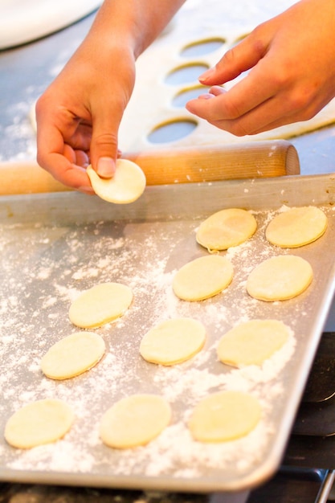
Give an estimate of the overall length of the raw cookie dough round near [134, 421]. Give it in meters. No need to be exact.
0.06
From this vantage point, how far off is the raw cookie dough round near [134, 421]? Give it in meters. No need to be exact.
0.75
